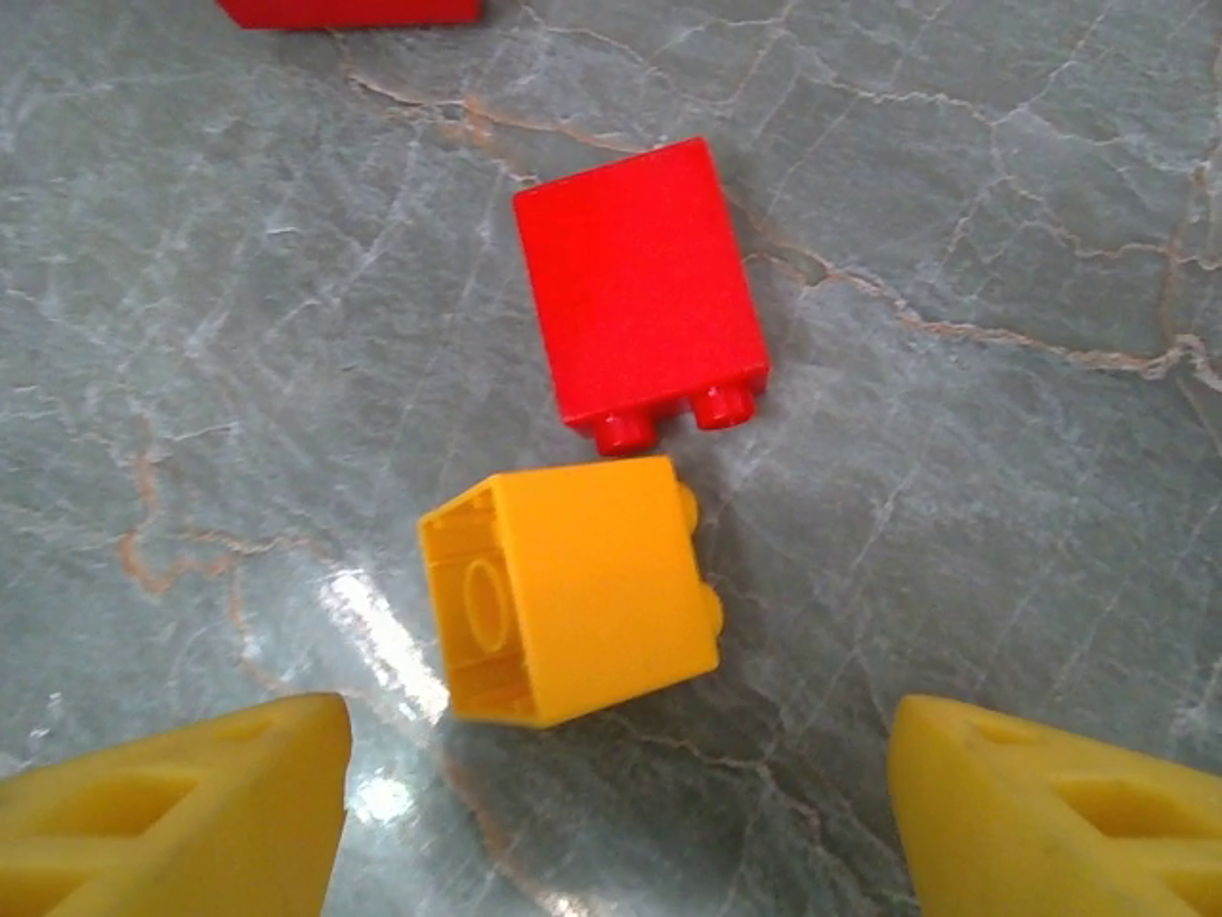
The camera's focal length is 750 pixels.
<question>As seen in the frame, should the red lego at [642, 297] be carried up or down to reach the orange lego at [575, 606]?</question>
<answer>down</answer>
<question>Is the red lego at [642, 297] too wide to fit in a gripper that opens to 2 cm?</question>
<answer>Yes</answer>
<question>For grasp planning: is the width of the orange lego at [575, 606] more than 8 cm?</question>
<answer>No</answer>
